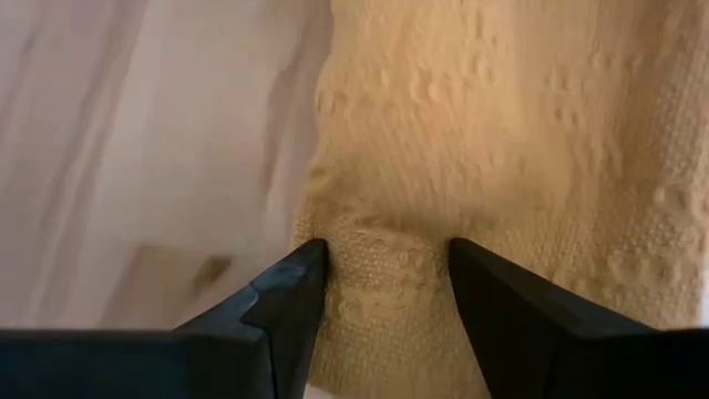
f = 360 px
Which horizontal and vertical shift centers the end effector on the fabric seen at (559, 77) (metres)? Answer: Right: 0.055 m; up: 0.053 m.
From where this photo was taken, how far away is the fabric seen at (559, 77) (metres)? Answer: 0.115 m.
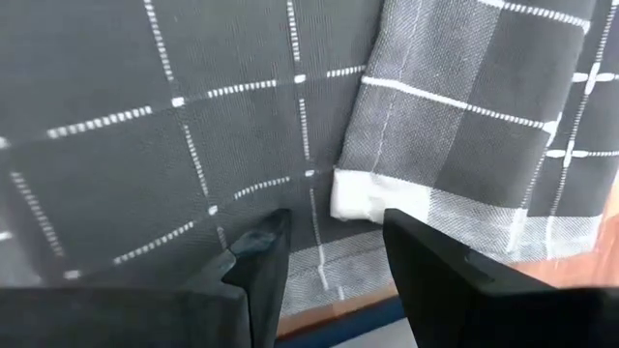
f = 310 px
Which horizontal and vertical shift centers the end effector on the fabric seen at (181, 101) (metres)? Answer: Left: 0.044 m; up: 0.045 m.
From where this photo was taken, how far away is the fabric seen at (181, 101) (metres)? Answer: 0.081 m.
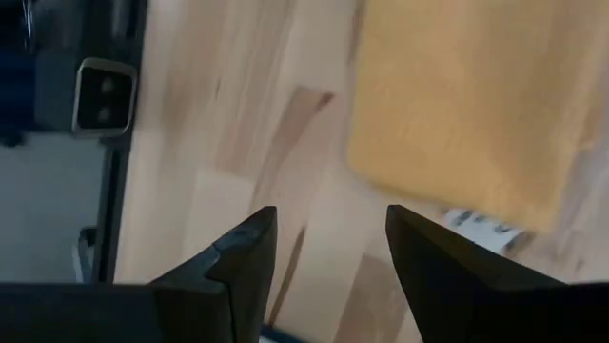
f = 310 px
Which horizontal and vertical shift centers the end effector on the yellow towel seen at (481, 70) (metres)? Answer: Right: 0.098 m; up: 0.048 m.
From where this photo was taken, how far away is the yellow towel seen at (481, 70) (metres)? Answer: 0.189 m.
